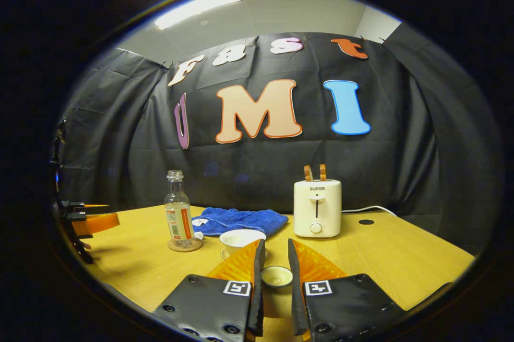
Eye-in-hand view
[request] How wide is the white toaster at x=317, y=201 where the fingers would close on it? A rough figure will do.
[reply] 12 centimeters
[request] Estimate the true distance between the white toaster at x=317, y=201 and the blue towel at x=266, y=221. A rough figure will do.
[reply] 17 centimeters
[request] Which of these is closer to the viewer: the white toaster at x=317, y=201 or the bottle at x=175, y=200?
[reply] the bottle
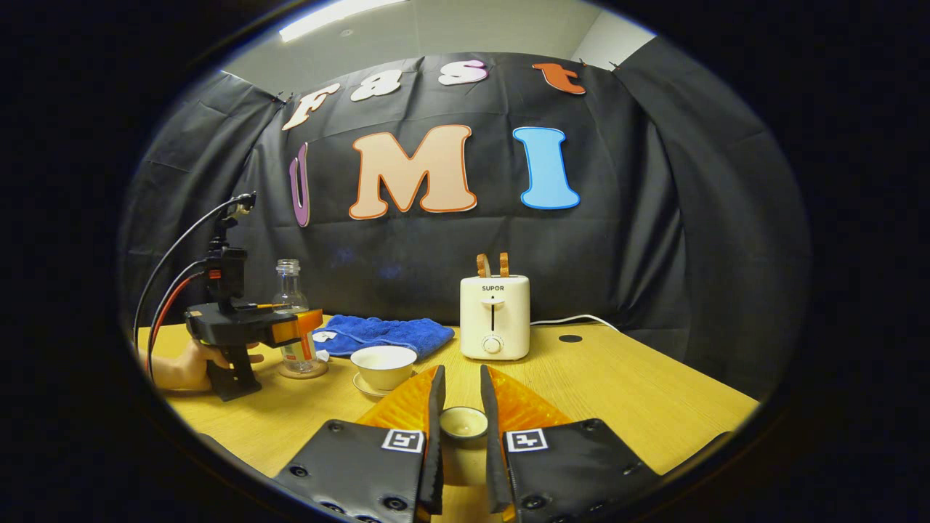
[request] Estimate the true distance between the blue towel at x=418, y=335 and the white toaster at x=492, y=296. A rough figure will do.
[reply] 18 centimeters
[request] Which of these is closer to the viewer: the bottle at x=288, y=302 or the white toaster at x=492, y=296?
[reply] the bottle
